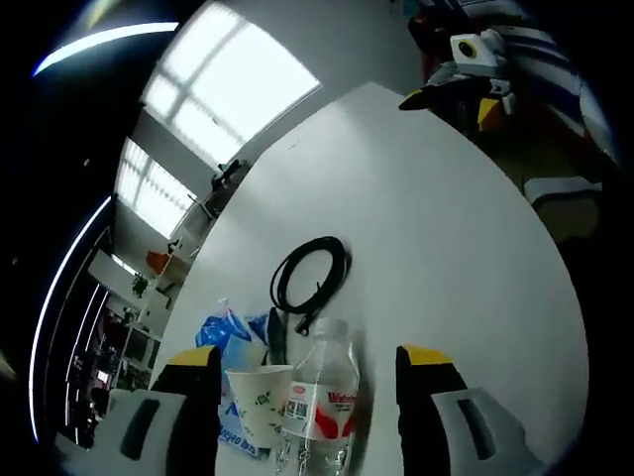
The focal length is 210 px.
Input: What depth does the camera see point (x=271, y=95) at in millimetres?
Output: About 1708 mm from the camera.
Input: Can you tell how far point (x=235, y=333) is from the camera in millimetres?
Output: 242 mm.
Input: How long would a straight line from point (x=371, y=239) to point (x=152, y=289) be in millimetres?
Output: I get 3678 mm.
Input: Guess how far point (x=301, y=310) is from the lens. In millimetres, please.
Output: Roughly 274 mm from the viewpoint.
